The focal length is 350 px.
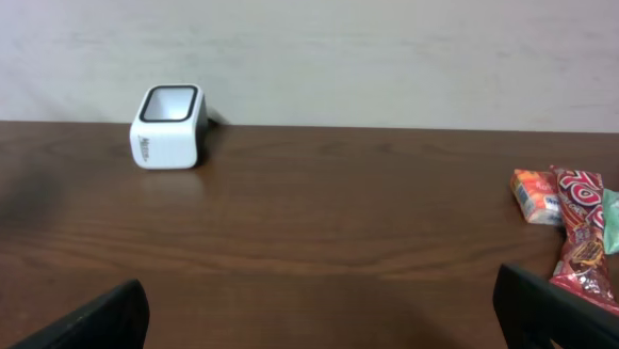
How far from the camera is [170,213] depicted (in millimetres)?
401

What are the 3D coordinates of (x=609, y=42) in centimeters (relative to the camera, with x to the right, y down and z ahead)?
(45.8, -20.2, 52.2)

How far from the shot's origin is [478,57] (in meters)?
0.541

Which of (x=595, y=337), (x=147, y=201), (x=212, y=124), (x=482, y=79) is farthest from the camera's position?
(x=212, y=124)

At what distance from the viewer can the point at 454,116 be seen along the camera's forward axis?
59.3 cm

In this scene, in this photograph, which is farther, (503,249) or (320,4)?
(320,4)

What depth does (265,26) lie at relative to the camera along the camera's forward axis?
0.531m

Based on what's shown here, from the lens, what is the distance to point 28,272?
32.4 cm

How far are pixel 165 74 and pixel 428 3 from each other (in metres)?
0.428

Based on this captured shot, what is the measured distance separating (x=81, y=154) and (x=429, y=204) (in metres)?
0.511

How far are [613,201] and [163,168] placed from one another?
534 mm

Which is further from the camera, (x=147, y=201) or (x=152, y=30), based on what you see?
(x=152, y=30)

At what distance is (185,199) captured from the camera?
42.7 cm

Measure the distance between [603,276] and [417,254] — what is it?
0.507 feet

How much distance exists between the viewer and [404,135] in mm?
587

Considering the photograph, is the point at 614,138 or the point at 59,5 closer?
the point at 59,5

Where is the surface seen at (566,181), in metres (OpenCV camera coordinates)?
(0.276, 0.008, 0.366)

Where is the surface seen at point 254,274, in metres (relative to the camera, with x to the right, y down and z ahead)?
(-0.052, 0.094, 0.324)

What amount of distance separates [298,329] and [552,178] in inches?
13.59

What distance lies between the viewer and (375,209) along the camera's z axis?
0.410m

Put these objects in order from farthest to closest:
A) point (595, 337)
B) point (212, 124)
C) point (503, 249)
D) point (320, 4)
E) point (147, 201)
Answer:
point (212, 124), point (320, 4), point (147, 201), point (503, 249), point (595, 337)

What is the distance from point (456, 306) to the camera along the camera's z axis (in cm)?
29.2

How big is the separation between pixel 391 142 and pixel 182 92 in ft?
1.084
